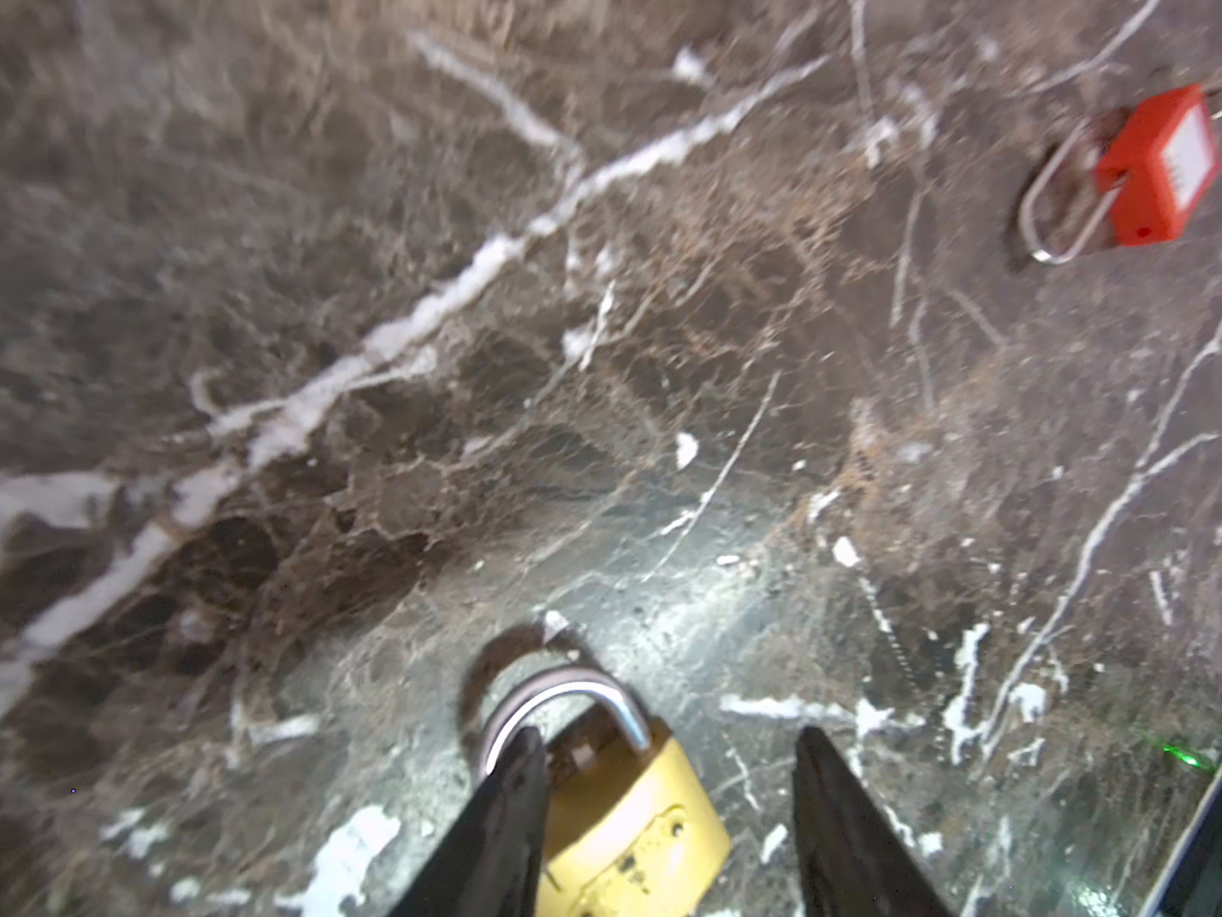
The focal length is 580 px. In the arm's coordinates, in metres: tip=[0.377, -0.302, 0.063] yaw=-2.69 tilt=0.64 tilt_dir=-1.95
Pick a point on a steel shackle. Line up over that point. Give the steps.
Steel shackle: pixel (571, 679)
Spot straight below the gripper: (574, 665)
Offset right in the picture ≈ -0.001 m
Offset up in the picture ≈ -0.002 m
Picture right, in the arm's axes = (cos(yaw), sin(yaw)) = (cos(-2.69), sin(-2.69)) = (-0.900, -0.436)
Picture up, in the arm's axes = (-sin(yaw), cos(yaw)) = (0.436, -0.900)
Move = offset right × picture right + offset up × picture up = -0.001 × (-0.900, -0.436) + (-0.002) × (0.436, -0.900) = (0.000, 0.002) m
New position = tip + move = (0.377, -0.302) + (0.000, 0.002) = (0.377, -0.300) m
Length of the move = √(0.000² + 0.002²) = 0.002 m
Already lined up (within 0.02 m)? 0.002 < 0.02, so yes
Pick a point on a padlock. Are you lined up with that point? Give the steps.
Padlock: pixel (639, 843)
Spot straight below the gripper: (574, 665)
Offset right in the picture ≈ 0.014 m
Offset up in the picture ≈ -0.040 m
Picture right, in the arm's axes = (cos(yaw), sin(yaw)) = (cos(-2.69), sin(-2.69)) = (-0.900, -0.436)
Picture up, in the arm's axes = (-sin(yaw), cos(yaw)) = (0.436, -0.900)
Move = offset right × picture right + offset up × picture up = 0.014 × (-0.900, -0.436) + (-0.040) × (0.436, -0.900) = (-0.030, 0.030) m
New position = tip + move = (0.377, -0.302) + (-0.030, 0.030) = (0.347, -0.272) m
Length of the move = √((-0.030)² + 0.030²) = 0.042 m
Lined up (within 0.02 m)? 0.042 ≥ 0.02, so no
